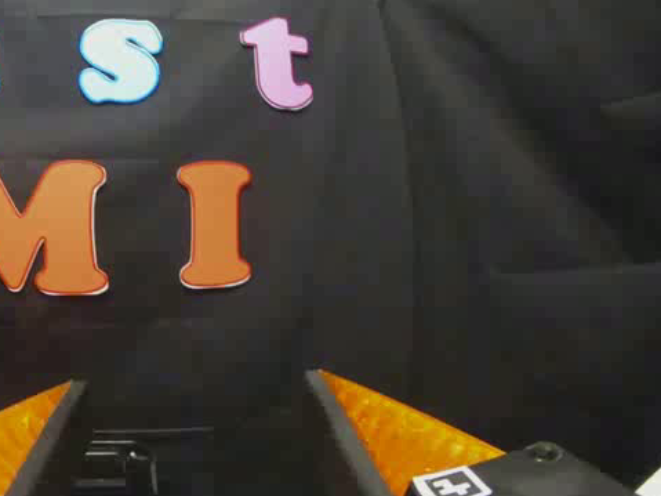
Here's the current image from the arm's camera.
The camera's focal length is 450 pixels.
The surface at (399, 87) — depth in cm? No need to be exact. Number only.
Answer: 123
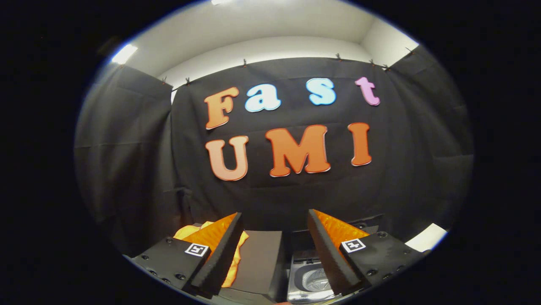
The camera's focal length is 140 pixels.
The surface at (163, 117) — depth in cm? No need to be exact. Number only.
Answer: 74
